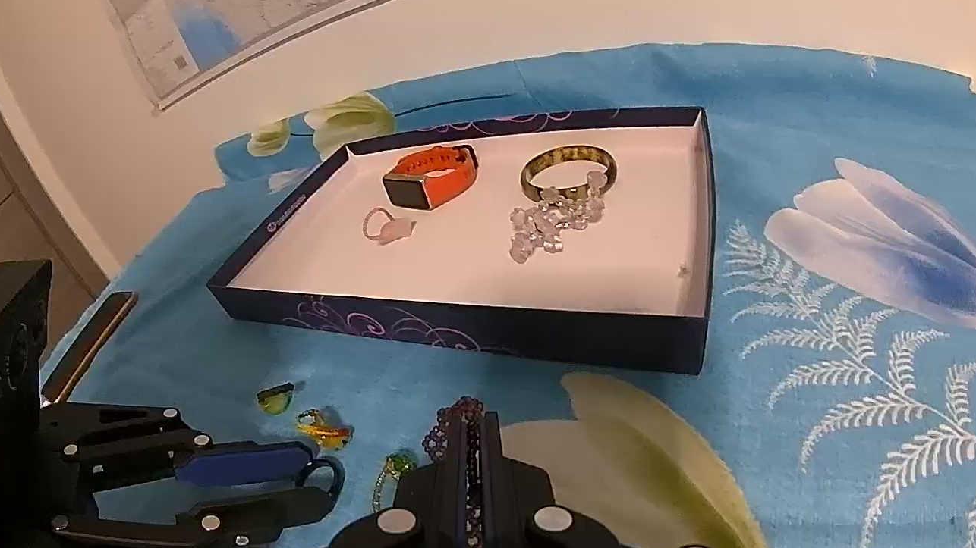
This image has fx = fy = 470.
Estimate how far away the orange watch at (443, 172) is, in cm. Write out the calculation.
Physical span ≈ 6.7 cm
Endpoints: (386, 193), (476, 161)
Span in the image = √((476 − 386)² + (193 − 161)²) = 96 px
Distance from the camera = focal length × physical span ÷ span in the image = 470 × 6.7 ÷ 96 = 32.8 cm
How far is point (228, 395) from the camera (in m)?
0.244
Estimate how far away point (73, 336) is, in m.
0.390
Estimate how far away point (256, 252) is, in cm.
31.8
